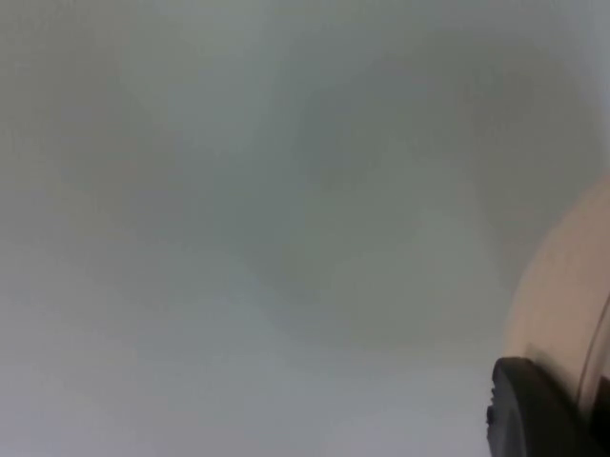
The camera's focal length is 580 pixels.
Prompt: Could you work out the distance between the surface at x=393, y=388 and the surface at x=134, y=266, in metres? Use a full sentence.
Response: A straight line from the surface at x=393, y=388 to the surface at x=134, y=266 would be 0.112 metres long.

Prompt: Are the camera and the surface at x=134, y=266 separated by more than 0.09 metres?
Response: yes

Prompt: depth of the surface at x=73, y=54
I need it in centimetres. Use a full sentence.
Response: The surface at x=73, y=54 has a depth from the camera of 20.1 centimetres.

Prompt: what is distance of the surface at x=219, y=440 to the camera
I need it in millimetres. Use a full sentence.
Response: The camera is separated from the surface at x=219, y=440 by 225 millimetres.

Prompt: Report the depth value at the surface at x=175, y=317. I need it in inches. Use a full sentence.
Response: From the viewpoint of this photo, the surface at x=175, y=317 is 8.6 inches away.

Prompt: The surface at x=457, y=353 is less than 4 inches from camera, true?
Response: no

